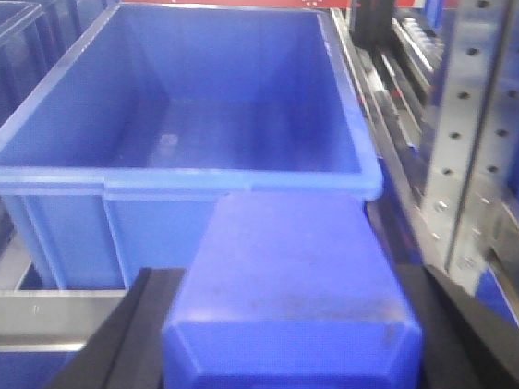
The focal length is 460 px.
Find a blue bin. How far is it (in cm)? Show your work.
Location: (290, 317)
Endpoints: (174, 301), (406, 301)
Span in pixels = 406 − 174 = 232 px
Real span ≈ 3.6 cm
Depth = focal length × real span / span in pixels = 460 × 3.6 / 232 = 7.1 cm
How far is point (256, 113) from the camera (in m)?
0.81
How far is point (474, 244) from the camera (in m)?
0.62
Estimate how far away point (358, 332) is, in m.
0.07
